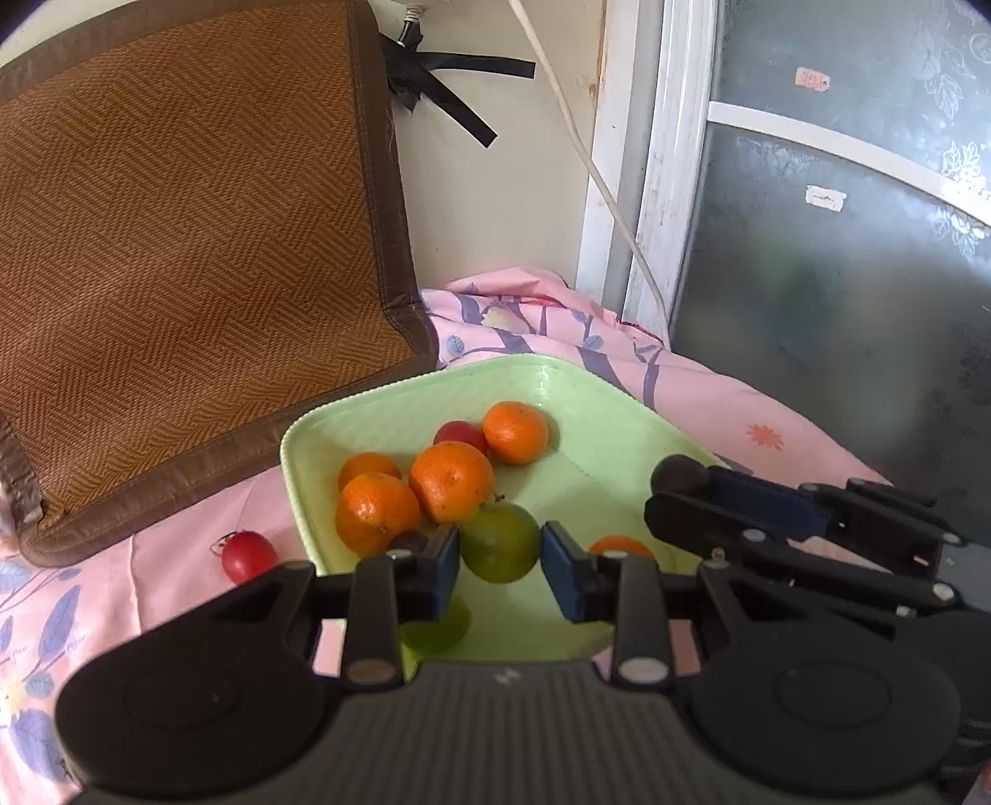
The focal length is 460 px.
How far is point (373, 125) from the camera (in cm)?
26.9
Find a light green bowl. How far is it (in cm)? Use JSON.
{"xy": [589, 482], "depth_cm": 25.5}
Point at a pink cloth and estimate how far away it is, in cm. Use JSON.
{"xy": [153, 563], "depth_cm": 18.1}
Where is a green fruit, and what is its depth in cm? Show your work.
Location: (500, 535)
Opposite edges: (500, 502), (500, 583)
Size in pixels = 583 - 502 = 81 px
Physical size ~ 2.6 cm
Depth = focal length * physical size / size in pixels = 460 * 2.6 / 81 = 14.8 cm
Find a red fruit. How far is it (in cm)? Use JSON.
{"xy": [249, 555], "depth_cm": 17.9}
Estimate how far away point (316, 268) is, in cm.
29.8
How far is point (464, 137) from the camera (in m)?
0.347
